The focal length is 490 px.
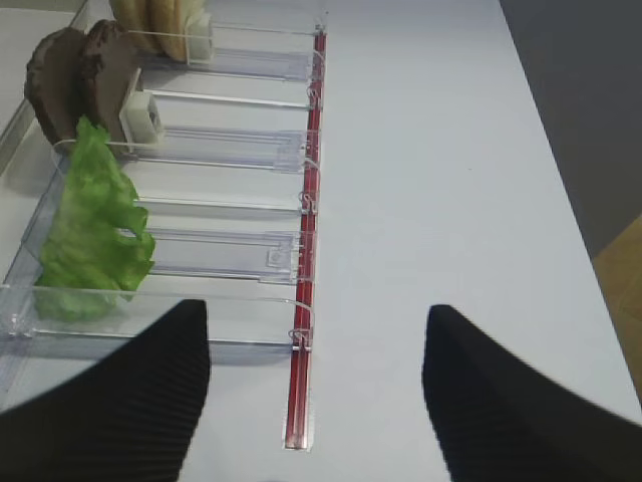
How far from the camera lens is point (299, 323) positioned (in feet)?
1.019

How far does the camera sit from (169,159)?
15.27 inches

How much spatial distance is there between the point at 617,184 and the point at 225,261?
743mm

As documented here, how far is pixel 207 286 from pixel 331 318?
85mm

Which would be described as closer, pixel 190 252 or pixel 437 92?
pixel 190 252

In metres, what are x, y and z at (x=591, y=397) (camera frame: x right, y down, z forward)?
(0.160, 0.102, 0.296)

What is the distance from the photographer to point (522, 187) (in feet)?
1.296

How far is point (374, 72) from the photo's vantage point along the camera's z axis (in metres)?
0.471

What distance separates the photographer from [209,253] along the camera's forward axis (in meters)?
0.338

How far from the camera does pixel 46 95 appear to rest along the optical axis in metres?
0.306

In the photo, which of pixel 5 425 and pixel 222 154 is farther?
pixel 222 154

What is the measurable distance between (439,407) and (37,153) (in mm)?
381

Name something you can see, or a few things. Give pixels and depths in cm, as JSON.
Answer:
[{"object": "meat patties", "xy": [85, 65], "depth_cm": 30.9}, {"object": "spare lettuce", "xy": [93, 231], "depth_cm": 26.8}]

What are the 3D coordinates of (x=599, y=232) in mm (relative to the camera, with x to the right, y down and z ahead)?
(518, 12, 929)

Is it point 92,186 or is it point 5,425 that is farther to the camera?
point 92,186

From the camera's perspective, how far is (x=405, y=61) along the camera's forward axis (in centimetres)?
48.5

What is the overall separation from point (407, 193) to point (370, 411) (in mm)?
170

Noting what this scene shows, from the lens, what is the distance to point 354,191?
38.1 centimetres
